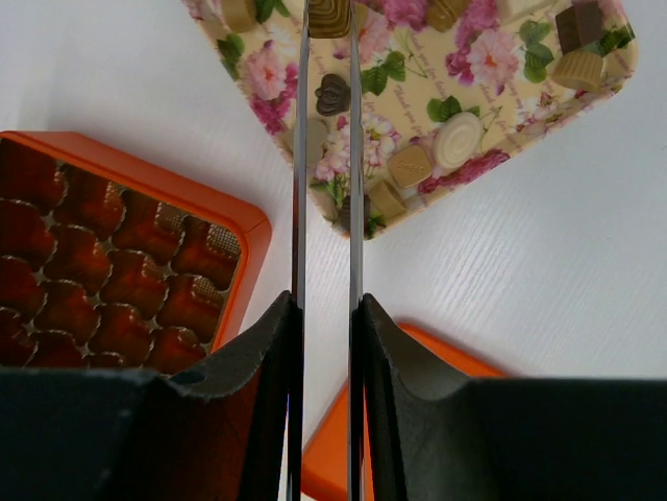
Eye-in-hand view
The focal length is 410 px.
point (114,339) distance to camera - 12.0 inches
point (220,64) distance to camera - 10.7 inches
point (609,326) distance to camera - 11.5 inches
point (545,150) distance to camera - 10.5 inches
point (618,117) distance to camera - 10.1 inches
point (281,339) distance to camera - 3.9 inches
